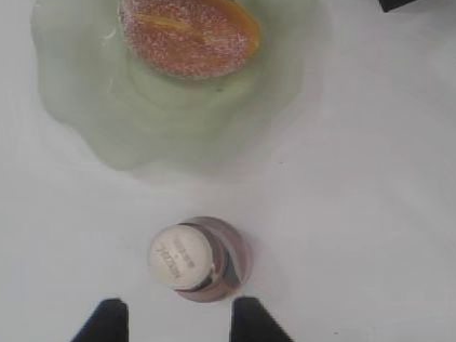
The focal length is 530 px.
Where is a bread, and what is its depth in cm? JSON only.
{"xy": [190, 33], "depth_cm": 38.7}
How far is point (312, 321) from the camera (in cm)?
40.3
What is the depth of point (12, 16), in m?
0.490
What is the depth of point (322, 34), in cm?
43.0
